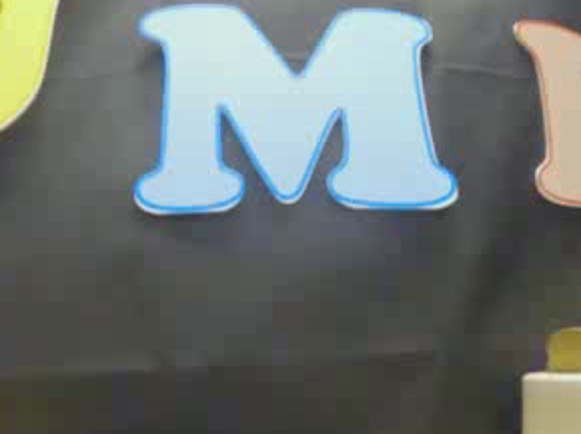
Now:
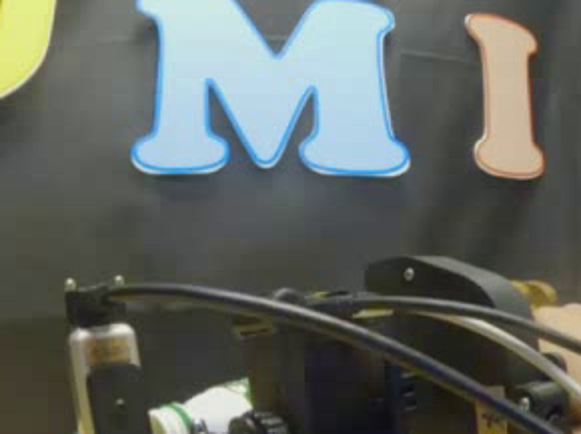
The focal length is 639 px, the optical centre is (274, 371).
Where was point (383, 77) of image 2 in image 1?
[422, 94]
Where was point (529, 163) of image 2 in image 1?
out of view
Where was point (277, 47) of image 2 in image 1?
[297, 66]
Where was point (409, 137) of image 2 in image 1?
[456, 162]
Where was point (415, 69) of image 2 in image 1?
[459, 84]
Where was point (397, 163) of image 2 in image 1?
[443, 192]
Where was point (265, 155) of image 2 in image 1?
[287, 188]
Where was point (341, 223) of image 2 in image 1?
[379, 263]
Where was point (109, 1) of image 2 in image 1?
[113, 25]
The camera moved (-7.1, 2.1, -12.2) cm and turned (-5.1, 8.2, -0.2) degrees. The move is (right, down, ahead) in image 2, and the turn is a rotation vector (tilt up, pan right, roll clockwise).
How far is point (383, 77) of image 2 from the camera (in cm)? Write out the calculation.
Same point in image 1: (422, 94)
Lens distortion: too large to triangulate
Estimated depth ≈ 85.4 cm
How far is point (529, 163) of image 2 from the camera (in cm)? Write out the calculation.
Same point in image 1: out of view, so can't triangulate
Estimated depth ≈ 92.3 cm
